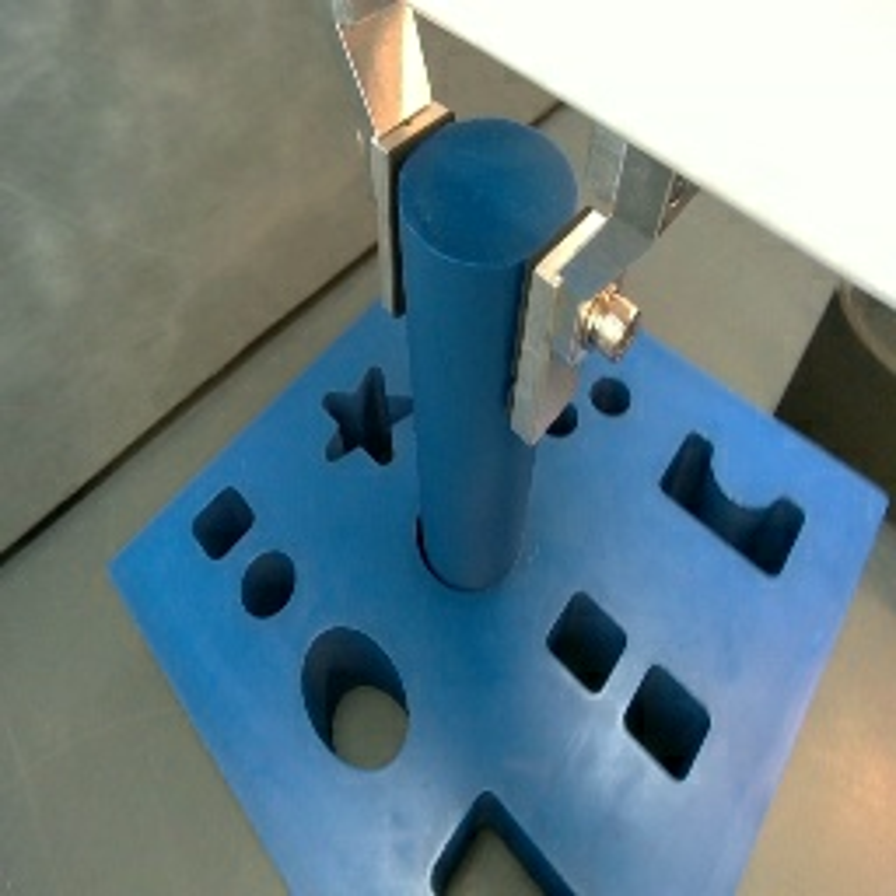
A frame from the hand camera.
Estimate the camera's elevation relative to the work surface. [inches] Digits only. 9.7
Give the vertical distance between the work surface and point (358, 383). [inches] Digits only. 1.9
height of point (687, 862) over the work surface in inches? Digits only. 2.0
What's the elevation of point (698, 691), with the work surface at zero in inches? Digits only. 2.0
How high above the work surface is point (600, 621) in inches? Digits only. 1.7
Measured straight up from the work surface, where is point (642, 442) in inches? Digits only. 2.0
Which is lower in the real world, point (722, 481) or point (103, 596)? point (103, 596)
